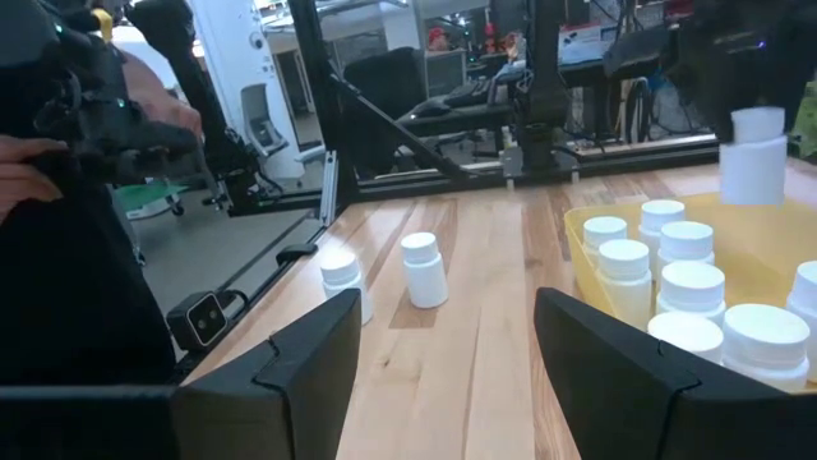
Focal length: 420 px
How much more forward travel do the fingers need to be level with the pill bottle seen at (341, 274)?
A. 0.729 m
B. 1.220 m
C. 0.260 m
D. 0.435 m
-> C
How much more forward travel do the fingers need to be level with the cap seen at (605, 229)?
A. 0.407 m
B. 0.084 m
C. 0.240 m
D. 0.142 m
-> C
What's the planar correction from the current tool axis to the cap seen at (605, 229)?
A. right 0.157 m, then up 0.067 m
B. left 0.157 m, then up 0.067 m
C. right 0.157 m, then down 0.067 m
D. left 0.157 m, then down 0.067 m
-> C
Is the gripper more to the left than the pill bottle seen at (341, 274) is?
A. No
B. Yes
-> A
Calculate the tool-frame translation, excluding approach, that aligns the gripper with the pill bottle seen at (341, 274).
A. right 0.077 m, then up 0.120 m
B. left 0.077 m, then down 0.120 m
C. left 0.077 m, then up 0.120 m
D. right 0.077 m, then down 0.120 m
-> B
